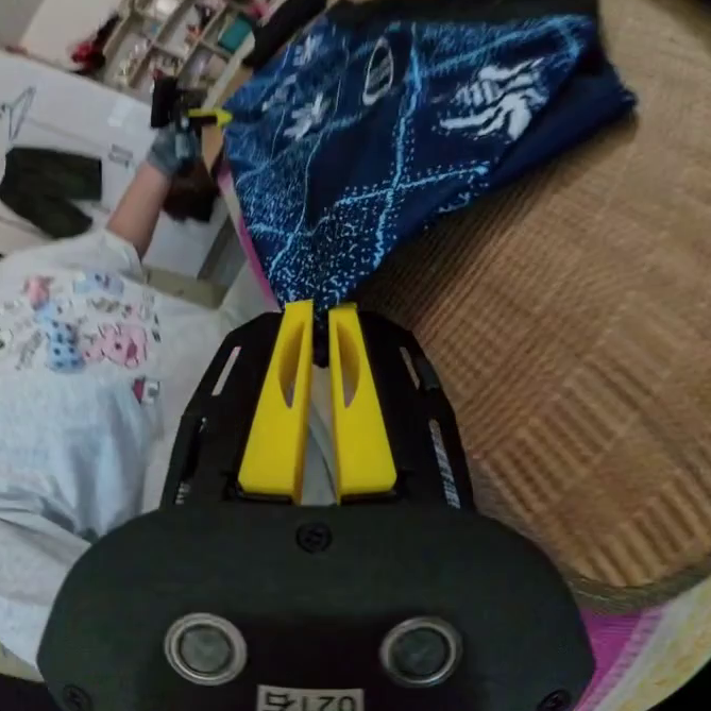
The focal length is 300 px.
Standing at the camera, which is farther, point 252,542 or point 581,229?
point 581,229

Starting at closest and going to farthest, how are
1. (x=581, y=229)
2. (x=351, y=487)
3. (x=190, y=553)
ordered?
(x=190, y=553) < (x=351, y=487) < (x=581, y=229)

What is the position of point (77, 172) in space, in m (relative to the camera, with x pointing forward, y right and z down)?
(1.269, -1.989, -1.228)

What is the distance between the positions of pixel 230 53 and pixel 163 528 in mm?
3011

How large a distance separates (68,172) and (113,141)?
0.414 m

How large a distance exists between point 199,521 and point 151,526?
1.0 centimetres

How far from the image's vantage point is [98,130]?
3.864ft

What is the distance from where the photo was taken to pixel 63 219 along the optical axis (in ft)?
4.684

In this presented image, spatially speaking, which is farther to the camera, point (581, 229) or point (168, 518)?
point (581, 229)

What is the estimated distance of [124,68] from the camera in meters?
1.159

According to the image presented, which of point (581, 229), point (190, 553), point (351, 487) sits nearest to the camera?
point (190, 553)

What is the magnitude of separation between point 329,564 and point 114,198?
106.46 inches

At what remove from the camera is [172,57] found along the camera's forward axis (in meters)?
1.313

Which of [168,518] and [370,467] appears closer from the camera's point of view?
[168,518]

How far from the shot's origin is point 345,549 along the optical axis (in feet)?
0.158

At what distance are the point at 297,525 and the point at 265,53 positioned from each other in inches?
36.06

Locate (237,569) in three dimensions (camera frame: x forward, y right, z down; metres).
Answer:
(0.043, -0.019, 0.038)

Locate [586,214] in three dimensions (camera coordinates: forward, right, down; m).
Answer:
(0.116, 0.119, -0.064)

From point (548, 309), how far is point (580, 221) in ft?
0.162

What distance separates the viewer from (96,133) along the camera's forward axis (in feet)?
3.883

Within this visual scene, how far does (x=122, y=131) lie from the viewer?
129.1 cm

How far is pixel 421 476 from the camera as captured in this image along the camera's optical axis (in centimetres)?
6.8

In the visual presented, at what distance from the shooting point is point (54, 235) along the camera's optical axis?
144.9 centimetres
